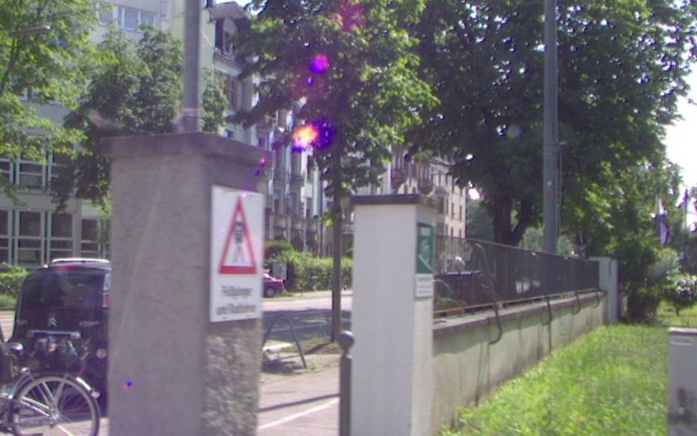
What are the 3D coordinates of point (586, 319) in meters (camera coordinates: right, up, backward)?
(4.58, -1.95, -18.18)

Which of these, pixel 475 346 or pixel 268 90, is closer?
pixel 475 346

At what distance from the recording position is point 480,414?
8132mm

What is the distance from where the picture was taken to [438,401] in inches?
277

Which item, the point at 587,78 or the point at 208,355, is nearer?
the point at 208,355

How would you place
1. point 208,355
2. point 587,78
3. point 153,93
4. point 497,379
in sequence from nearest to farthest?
point 208,355
point 497,379
point 587,78
point 153,93

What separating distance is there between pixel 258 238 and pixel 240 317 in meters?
0.35

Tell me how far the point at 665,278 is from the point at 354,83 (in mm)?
12849

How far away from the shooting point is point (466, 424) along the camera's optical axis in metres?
7.52

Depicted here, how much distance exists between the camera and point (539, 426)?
24.5ft

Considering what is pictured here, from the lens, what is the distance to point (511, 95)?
1208 inches

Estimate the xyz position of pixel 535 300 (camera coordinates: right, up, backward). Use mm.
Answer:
(2568, -1141, -12888)

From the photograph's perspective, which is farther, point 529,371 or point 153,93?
point 153,93

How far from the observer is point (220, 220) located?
11.1 feet

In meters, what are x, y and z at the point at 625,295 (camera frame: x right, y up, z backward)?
(8.96, -2.50, -30.74)

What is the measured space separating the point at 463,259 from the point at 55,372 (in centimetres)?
410

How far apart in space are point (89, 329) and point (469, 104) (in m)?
26.3

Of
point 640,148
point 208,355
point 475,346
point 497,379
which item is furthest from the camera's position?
point 640,148

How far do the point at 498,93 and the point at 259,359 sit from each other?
2550 centimetres

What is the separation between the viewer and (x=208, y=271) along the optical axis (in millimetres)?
3331

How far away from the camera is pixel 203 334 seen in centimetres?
328

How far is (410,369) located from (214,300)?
3.03 meters

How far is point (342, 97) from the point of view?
16.7 metres
